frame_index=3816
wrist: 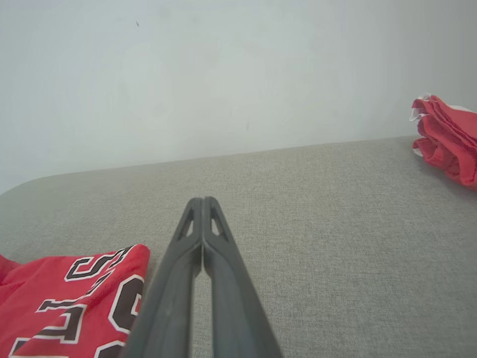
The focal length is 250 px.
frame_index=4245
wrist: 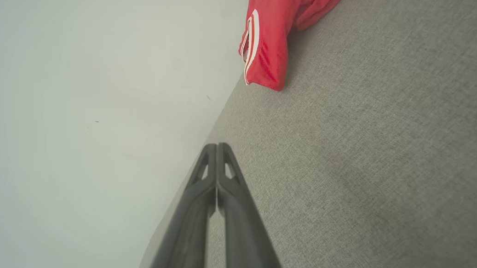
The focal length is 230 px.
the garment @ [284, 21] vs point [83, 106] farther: Point [83, 106].
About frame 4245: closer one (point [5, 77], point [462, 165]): Point [462, 165].
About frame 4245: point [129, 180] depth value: 0.672 m.
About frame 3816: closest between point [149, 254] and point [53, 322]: Point [53, 322].
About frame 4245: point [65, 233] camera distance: 0.718 m.
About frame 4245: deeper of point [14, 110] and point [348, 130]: Point [14, 110].
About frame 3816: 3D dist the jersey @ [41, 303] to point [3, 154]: 0.802 m.
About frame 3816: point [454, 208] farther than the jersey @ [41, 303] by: 0.055 m.
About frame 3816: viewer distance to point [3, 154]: 0.685 m.
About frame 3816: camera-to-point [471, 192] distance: 0.244 m.
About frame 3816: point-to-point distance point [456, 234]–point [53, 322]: 0.315 m.
